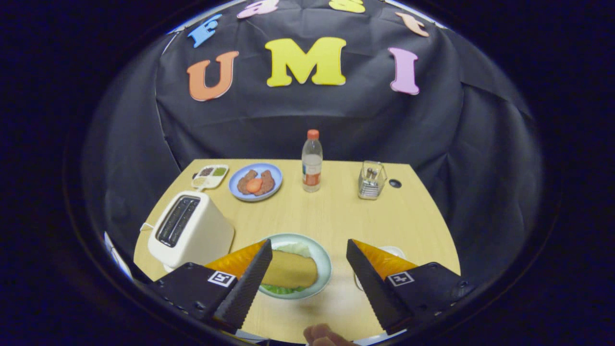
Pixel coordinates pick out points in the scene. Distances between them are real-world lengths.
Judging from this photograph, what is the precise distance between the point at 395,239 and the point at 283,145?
0.67 metres

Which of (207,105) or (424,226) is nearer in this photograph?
(424,226)

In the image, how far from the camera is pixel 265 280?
0.617 ft

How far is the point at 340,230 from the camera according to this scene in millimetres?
394

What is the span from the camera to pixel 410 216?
0.41 m

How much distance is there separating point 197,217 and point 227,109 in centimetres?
63.6

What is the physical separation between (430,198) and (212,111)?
1104 mm

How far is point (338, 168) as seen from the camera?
2.107 feet

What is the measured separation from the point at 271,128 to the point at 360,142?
1.484ft

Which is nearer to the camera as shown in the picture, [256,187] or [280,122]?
[256,187]

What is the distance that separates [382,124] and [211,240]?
84.8cm

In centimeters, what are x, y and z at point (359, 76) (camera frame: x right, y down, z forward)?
(21.2, -51.1, 53.2)

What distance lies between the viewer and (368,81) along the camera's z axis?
1.784 feet

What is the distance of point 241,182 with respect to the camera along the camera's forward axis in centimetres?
52.3

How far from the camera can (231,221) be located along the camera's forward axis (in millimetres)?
402

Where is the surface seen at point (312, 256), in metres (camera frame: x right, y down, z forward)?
(0.000, 0.219, 0.315)

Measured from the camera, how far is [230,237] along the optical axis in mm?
333

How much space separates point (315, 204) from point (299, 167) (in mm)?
228

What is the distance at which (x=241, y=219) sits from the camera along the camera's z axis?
412mm

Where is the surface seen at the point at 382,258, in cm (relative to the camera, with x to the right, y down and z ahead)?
(5.5, 7.4, 9.4)

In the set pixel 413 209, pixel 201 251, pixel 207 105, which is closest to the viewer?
pixel 201 251

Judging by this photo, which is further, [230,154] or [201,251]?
[230,154]

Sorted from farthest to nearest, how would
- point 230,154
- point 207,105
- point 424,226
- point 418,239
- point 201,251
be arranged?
point 230,154 → point 207,105 → point 424,226 → point 418,239 → point 201,251
